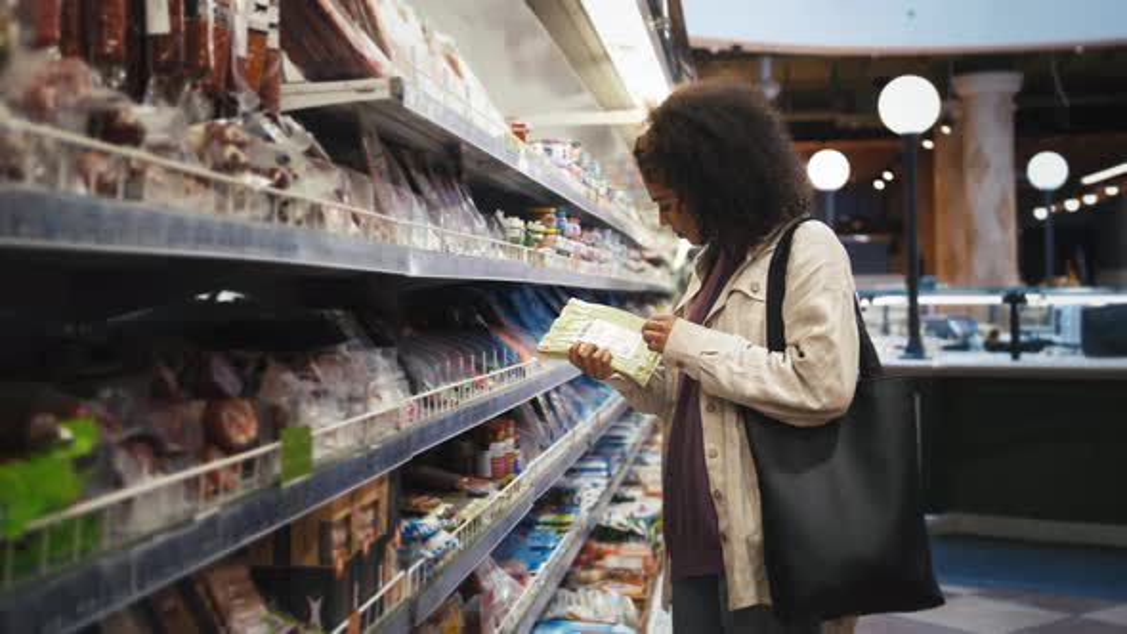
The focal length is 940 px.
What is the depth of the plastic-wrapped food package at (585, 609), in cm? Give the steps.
Edge pixels: (534, 626), (637, 626)
Real span ≈ 31.6 cm
Apparent span = 637 - 534 = 103 px
Distance from the camera = focal length × real span / apparent span = 940 × 31.6 / 103 = 288.4 cm
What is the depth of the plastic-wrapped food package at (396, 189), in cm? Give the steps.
Edge pixels: (361, 135), (440, 247)
Real span ≈ 24.4 cm
Apparent span = √((440 - 361)² + (247 - 135)²) = 137 px
Distance from the camera = focal length × real span / apparent span = 940 × 24.4 / 137 = 167.4 cm
